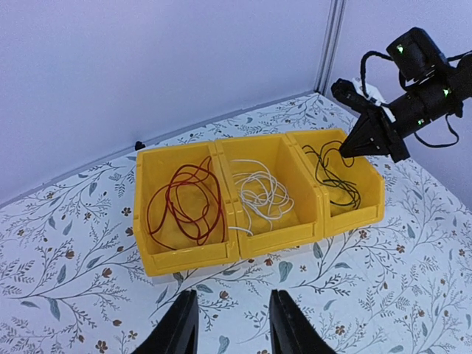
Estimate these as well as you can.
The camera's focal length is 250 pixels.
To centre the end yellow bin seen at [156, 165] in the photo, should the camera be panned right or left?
left
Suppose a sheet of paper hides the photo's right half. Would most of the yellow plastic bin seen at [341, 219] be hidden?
yes
